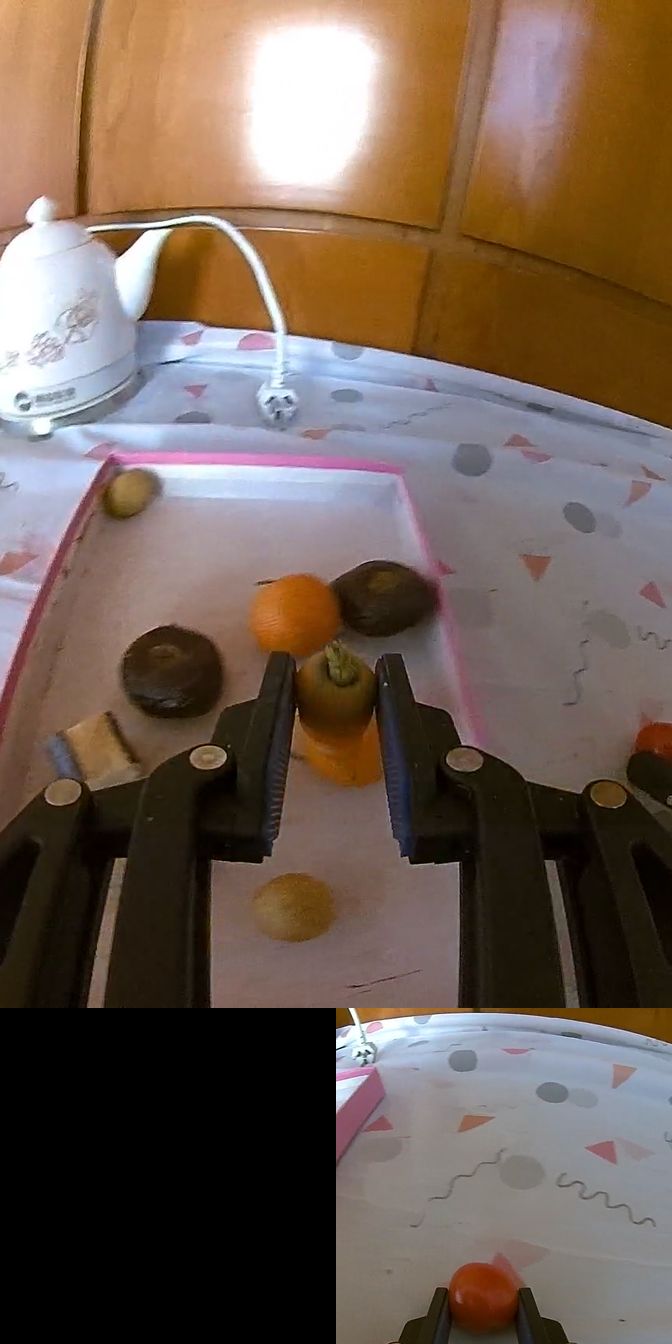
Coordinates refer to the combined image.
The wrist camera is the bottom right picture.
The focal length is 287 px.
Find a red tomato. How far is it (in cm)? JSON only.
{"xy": [483, 1297], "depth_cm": 10.7}
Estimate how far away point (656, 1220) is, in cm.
15.2
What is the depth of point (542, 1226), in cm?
15.6
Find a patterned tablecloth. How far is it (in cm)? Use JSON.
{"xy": [628, 1173], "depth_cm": 17.7}
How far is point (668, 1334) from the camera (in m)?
0.11
